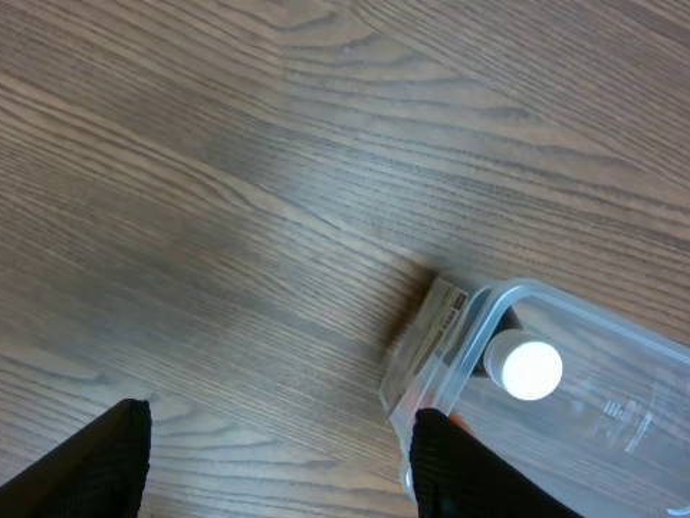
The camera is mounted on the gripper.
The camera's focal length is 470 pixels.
Align with the white cap near (x=522, y=360): left or right? Tell me briefly. Confirmed: right.
find the forward offset of the white cap near (x=522, y=360) from the fingertips along the tool axis
In cm, please. Tell me briefly. Close to 10.5 centimeters.
